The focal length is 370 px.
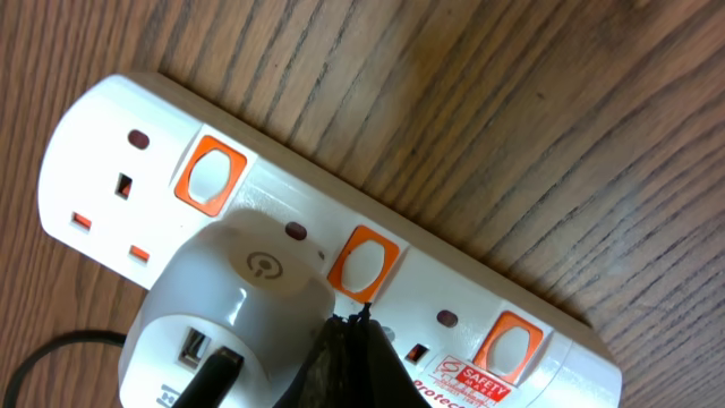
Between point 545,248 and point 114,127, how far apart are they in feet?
0.471

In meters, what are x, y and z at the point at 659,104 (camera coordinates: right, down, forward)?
(0.088, -0.029, 0.107)

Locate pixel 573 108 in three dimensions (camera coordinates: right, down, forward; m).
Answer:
(0.065, -0.028, 0.110)

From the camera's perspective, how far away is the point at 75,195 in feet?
0.384

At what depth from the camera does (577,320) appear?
13.6 centimetres

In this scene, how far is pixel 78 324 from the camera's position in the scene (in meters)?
0.180

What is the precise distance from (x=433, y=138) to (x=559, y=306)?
0.079 metres

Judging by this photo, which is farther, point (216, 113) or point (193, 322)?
point (216, 113)

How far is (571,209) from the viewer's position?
121 millimetres

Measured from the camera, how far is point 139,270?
125mm

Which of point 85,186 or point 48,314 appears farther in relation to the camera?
point 48,314

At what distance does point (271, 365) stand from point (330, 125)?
7.5cm

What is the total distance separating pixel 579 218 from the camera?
0.122m

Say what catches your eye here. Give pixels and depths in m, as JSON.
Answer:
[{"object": "socket", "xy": [100, 142], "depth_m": 0.109}]

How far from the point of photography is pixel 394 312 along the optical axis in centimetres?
11.6

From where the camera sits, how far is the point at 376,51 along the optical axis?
0.368 feet

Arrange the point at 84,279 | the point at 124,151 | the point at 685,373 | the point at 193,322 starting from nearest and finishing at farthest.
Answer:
the point at 193,322 → the point at 124,151 → the point at 685,373 → the point at 84,279

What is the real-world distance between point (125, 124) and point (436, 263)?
0.102 meters
